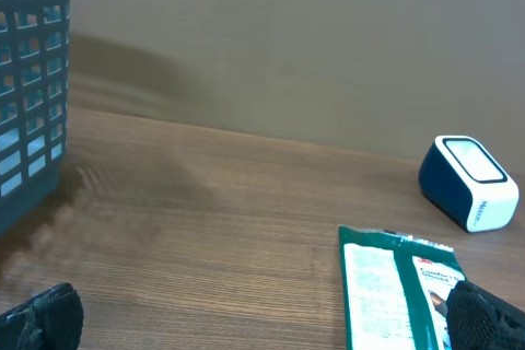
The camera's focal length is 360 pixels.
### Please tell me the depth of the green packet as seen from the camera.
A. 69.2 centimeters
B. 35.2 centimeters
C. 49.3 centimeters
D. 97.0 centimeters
B. 35.2 centimeters

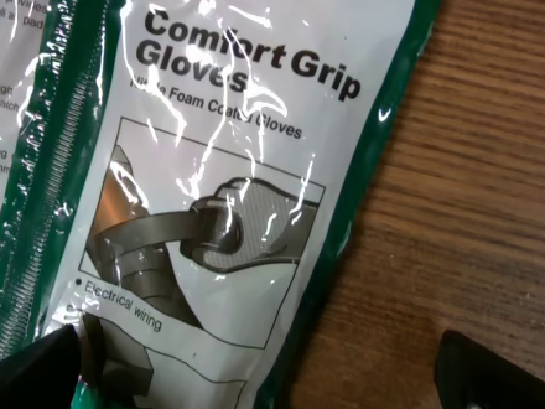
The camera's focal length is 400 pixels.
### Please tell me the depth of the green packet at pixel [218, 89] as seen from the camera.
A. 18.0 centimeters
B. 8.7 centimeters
B. 8.7 centimeters

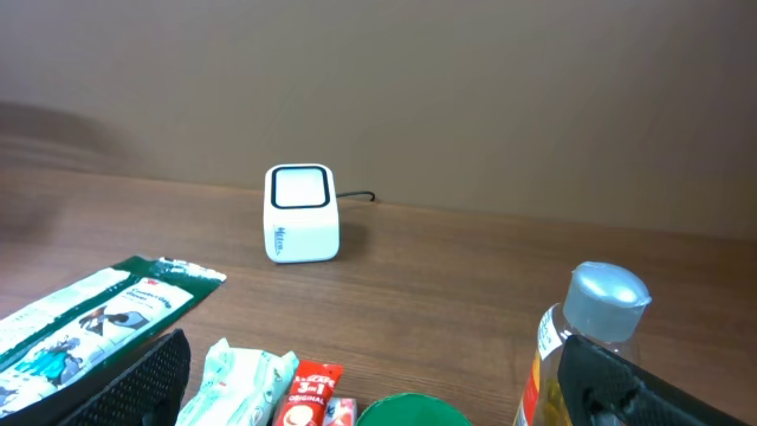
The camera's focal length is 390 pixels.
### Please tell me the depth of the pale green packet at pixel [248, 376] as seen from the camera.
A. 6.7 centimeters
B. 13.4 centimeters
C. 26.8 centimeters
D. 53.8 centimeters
C. 26.8 centimeters

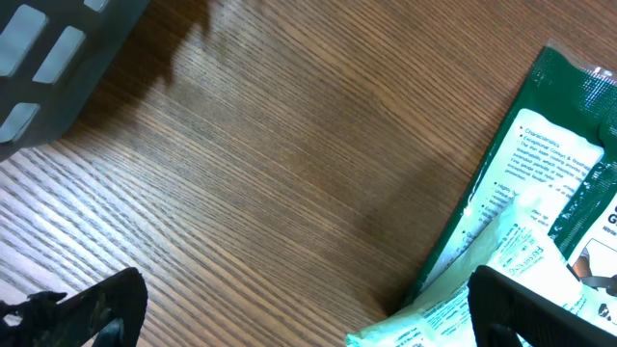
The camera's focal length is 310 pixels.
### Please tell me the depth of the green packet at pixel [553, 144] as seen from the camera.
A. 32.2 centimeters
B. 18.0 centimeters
B. 18.0 centimeters

